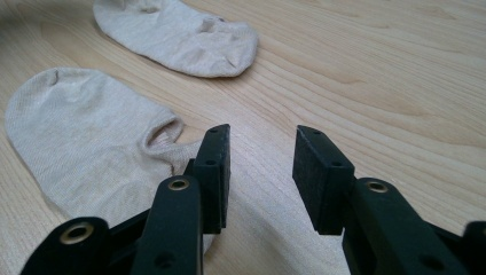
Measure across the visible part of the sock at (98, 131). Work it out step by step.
Actual size: about 8.2 cm
Endpoints: (43, 192), (135, 93)
Size in pixels = sqrt((135 - 43)^2 + (192 - 93)^2) = 135 px
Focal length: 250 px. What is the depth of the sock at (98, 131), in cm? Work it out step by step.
Distance = focal length * actual size / size in pixels = 250 * 8.2 / 135 = 15.2 cm
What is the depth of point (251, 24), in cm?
24.6
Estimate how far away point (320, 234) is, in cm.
7.9
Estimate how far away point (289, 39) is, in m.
0.230
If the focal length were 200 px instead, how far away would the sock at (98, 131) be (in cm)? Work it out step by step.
Distance = focal length * actual size / size in pixels = 200 * 8.2 / 135 = 12.1 cm
